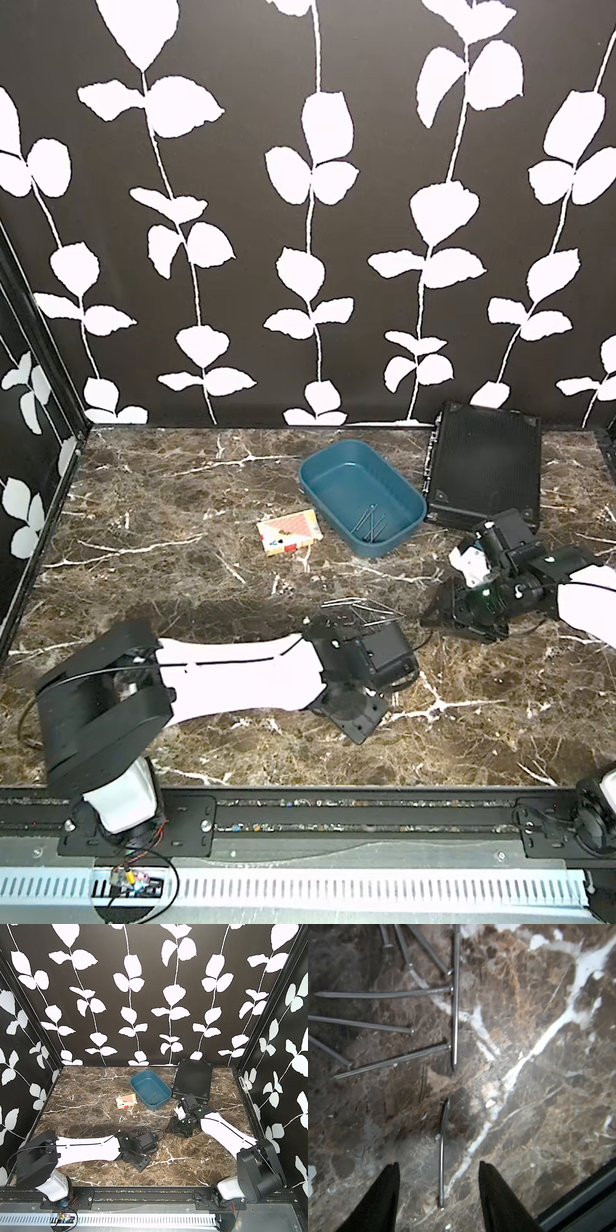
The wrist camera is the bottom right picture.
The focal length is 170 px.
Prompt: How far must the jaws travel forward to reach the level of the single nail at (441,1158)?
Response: 0.019 metres.

